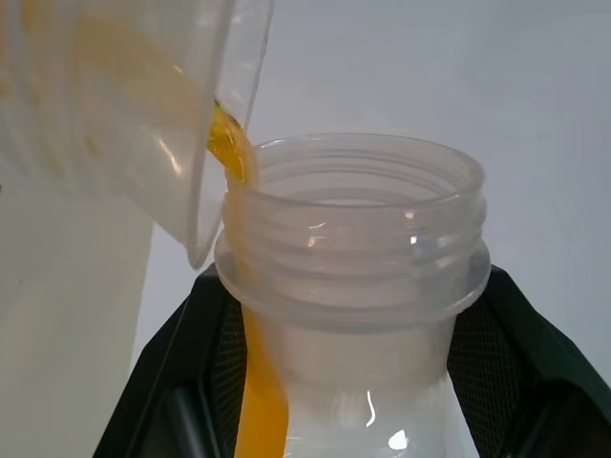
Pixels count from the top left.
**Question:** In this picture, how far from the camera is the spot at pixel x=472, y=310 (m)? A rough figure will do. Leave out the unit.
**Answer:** 0.07

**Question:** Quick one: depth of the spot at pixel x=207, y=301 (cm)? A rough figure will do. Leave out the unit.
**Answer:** 7

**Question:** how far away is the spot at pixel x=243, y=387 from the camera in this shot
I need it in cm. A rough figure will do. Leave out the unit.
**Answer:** 8

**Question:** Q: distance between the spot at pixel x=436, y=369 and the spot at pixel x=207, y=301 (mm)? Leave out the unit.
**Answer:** 53

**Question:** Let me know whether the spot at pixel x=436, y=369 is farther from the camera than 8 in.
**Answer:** No.

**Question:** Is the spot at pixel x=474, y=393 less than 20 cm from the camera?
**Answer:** Yes.

